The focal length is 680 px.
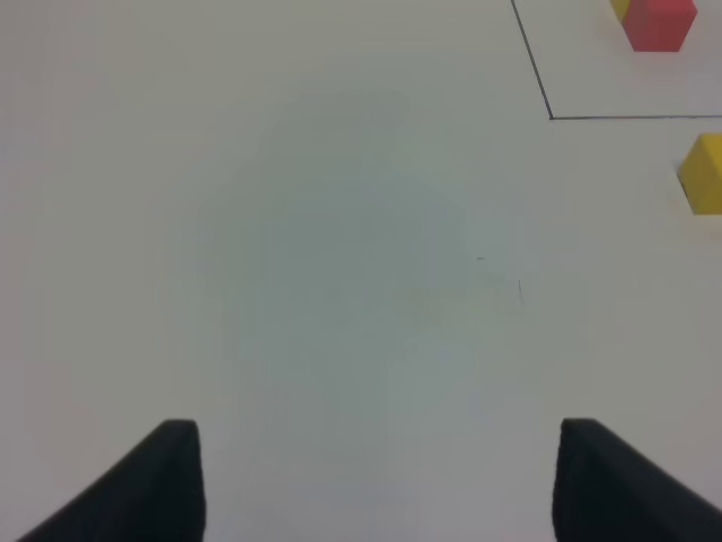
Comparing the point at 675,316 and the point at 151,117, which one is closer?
the point at 675,316

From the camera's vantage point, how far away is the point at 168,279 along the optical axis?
415 mm

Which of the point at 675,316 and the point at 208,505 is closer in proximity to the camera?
the point at 208,505

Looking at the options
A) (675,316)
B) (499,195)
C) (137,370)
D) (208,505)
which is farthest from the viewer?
(499,195)

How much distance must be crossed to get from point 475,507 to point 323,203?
21.3 centimetres

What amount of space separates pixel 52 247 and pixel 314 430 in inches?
7.96

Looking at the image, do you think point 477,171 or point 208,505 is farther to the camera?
point 477,171

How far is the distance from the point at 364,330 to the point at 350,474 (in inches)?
3.35

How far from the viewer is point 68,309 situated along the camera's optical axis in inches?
15.76

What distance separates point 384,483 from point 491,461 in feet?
0.19

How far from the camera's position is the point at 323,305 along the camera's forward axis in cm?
40.8

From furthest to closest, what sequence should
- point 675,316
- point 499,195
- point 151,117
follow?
point 151,117
point 499,195
point 675,316

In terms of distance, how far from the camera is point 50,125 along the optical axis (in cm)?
48.8

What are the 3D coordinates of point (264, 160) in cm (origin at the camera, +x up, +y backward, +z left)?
(7.4, -47.6, 6.6)

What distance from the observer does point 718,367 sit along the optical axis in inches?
15.47

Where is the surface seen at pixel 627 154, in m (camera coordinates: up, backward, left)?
(0.080, -0.491, -0.190)

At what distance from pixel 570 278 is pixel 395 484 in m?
0.17

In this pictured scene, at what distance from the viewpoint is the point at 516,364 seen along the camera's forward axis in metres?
0.39

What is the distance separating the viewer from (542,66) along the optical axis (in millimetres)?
546

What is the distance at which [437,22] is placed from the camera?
0.57 m

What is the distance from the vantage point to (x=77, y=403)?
0.37 metres

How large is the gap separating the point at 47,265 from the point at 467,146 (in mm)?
288

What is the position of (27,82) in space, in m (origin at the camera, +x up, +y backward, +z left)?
(0.136, -0.513, 0.246)
